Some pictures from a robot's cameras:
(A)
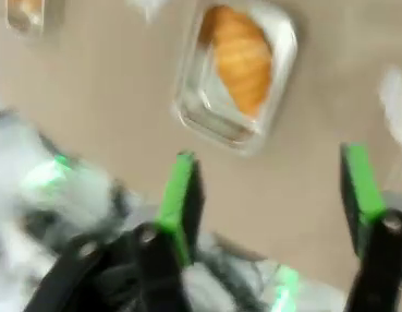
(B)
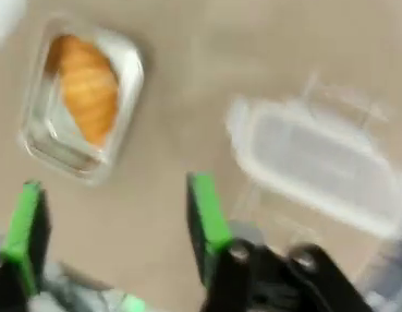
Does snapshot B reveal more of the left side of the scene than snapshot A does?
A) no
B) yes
A
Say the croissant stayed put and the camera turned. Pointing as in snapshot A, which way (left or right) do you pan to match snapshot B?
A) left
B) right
B
